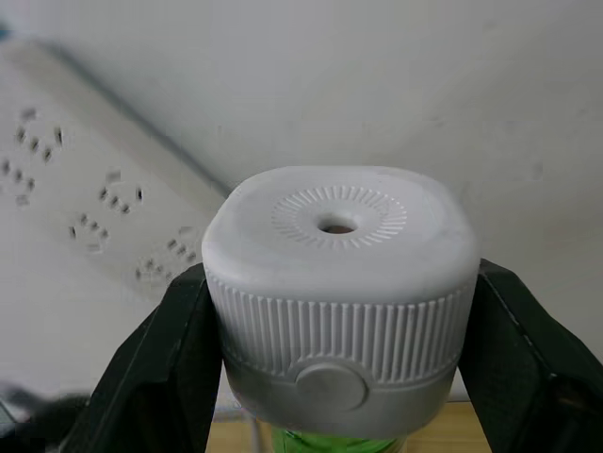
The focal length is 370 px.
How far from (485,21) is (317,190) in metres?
0.099

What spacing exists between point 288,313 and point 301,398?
20 millimetres

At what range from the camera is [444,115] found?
0.522 feet

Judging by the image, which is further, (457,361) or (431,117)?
(431,117)

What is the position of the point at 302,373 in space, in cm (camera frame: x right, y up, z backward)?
(0.1, -2.7, -6.9)

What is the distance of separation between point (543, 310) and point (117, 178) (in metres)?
0.197

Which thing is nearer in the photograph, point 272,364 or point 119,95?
point 272,364

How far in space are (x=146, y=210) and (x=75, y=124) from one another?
55 mm

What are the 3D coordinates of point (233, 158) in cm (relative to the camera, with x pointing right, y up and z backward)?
(-3.4, 3.6, -18.7)

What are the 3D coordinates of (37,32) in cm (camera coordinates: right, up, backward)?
(-11.7, 8.8, -16.2)

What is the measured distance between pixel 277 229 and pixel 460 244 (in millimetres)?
36

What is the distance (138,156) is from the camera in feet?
0.620

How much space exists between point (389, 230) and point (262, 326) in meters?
0.032

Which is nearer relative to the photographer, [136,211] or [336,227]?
[336,227]

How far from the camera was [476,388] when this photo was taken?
0.250ft

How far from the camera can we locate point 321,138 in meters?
0.183

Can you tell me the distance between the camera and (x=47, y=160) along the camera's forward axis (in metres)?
0.195

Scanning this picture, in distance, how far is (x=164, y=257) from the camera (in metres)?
0.221

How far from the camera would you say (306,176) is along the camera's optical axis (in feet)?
0.335

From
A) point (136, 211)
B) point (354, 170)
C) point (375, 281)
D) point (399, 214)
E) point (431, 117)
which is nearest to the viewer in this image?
point (375, 281)

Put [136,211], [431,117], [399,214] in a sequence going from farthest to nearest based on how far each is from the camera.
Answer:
[136,211], [431,117], [399,214]

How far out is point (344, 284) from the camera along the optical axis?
62mm

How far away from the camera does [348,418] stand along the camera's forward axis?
0.072 metres
